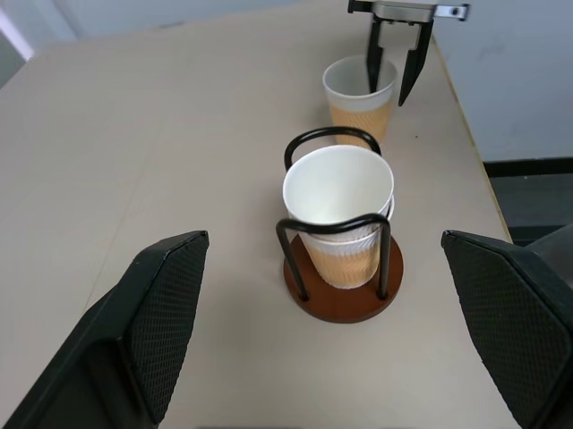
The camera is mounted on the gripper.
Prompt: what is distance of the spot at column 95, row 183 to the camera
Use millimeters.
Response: Approximately 444 mm.

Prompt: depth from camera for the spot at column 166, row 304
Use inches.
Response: Approximately 3 in.

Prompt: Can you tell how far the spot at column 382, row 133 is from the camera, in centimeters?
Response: Approximately 37 cm.

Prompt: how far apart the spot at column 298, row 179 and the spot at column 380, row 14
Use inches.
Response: Approximately 7 in.

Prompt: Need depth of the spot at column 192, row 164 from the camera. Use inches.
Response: Approximately 17 in.

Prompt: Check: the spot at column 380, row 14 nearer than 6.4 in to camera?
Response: No.

